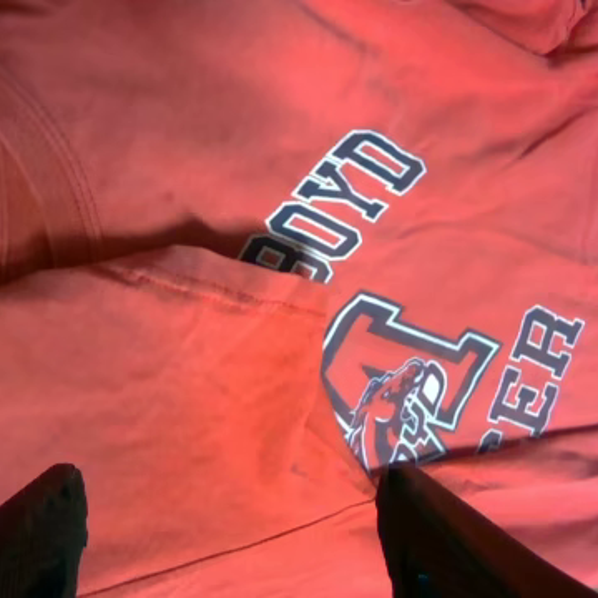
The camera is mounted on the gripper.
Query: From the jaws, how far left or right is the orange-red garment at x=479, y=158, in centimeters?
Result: right by 12.4 centimeters
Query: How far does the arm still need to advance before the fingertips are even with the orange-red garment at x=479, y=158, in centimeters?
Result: around 20.2 centimeters
